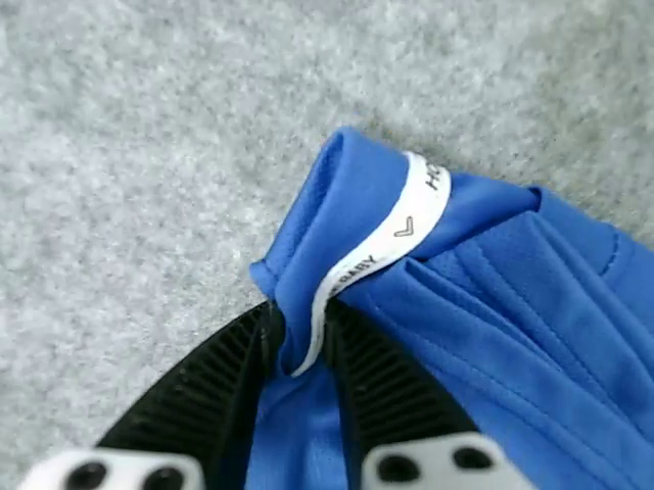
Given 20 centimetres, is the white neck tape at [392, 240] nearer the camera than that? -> Yep
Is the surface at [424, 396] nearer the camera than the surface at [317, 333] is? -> Yep
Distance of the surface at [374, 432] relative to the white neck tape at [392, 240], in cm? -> 5.7
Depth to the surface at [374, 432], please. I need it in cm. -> 8.4
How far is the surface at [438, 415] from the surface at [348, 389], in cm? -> 1.8
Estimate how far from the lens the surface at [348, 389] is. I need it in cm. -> 9.5
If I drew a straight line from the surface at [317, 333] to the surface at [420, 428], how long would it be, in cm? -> 5.0
